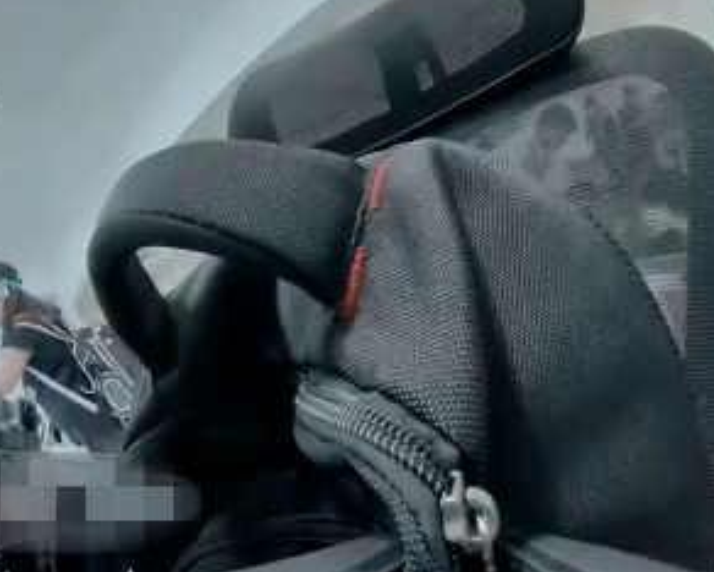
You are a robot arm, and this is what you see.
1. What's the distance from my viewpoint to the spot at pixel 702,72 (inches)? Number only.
7.1
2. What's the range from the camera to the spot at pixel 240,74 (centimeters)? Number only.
239.8
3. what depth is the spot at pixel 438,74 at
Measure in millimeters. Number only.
312
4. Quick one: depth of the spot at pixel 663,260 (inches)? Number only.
8.1
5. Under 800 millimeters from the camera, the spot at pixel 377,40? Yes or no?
yes
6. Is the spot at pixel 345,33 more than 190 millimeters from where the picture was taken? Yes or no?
yes
